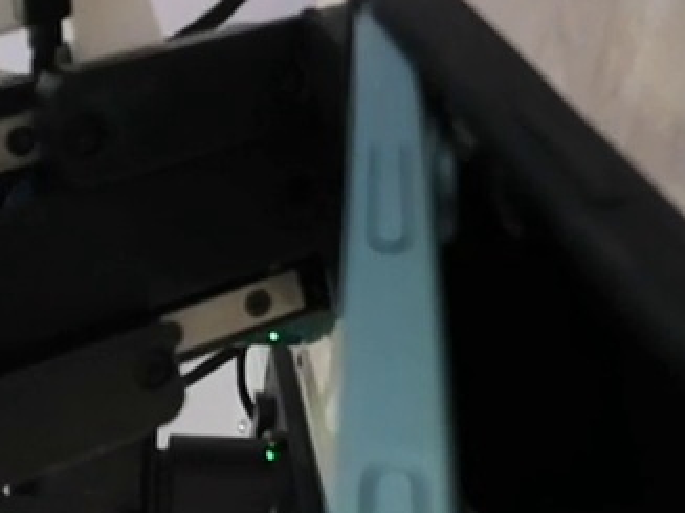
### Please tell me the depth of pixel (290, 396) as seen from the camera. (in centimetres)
Maybe 56.6 cm.

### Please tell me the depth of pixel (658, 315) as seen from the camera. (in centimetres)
Maybe 7.7 cm.

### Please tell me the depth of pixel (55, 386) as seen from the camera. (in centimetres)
Maybe 18.1 cm.

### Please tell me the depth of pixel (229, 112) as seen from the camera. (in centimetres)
Maybe 19.1 cm.

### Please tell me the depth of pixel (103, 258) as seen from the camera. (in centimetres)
Maybe 19.0 cm.

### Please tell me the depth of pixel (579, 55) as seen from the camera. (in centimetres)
Maybe 24.4 cm.

